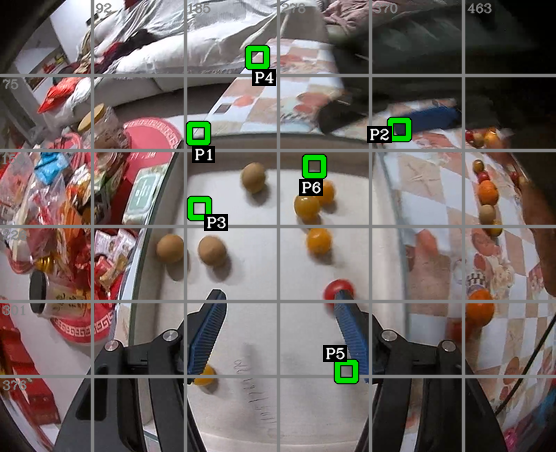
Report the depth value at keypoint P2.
about 13.4 cm
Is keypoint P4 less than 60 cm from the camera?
yes
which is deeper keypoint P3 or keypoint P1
keypoint P1
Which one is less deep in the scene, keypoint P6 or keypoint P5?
keypoint P5
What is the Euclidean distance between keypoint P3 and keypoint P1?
about 11.9 cm
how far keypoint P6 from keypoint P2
about 9.8 cm
